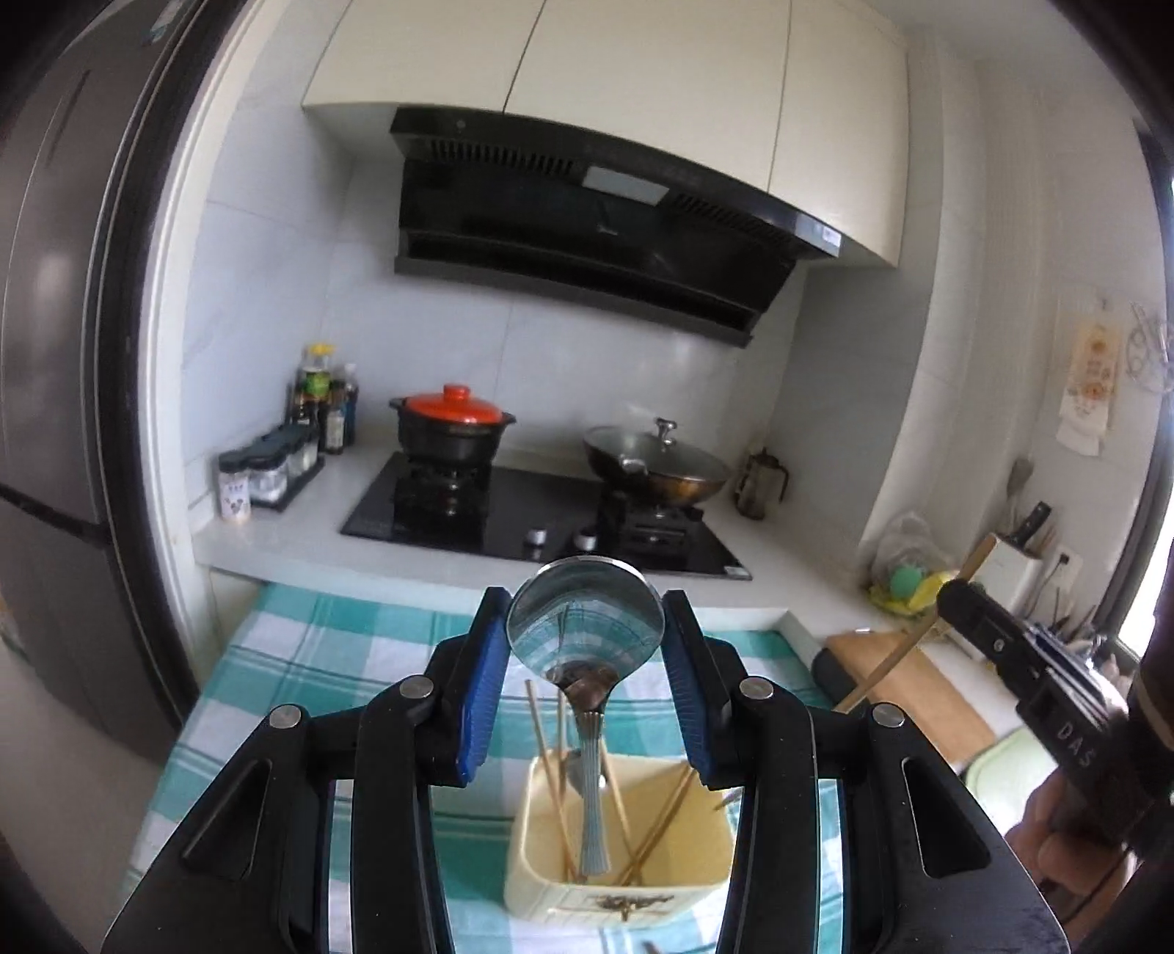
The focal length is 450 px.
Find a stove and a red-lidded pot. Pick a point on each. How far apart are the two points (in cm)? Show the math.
Stove: at (491, 511), depth: about 86.3 cm
Red-lidded pot: at (450, 428), depth: about 77.5 cm
Offset across the image: about 16.2 cm
Depth offset = 86.3 - 77.5 = 8.8 cm
Distance = sqrt(offset across the image^2 + depth offset^2) = sqrt(16.2^2 + 8.8^2) = 18.4 cm
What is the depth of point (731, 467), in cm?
128.4
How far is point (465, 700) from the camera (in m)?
0.07
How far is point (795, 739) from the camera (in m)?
0.06
